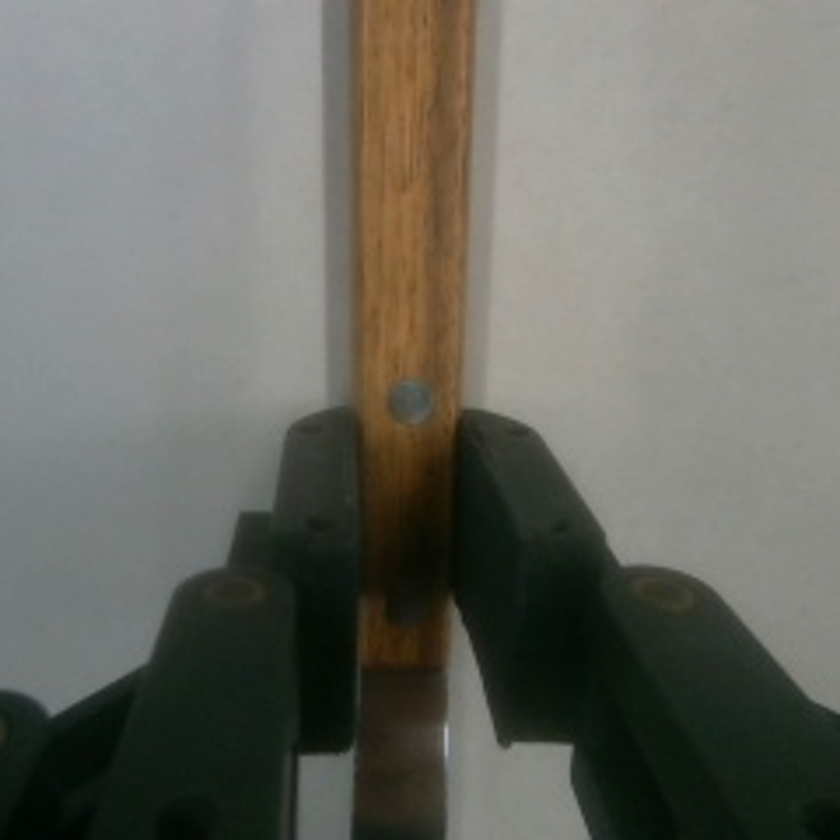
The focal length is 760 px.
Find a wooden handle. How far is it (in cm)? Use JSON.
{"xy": [404, 246], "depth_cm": 8.3}
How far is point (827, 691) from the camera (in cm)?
11.9
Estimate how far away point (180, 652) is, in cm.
5.9
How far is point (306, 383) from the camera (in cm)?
11.1
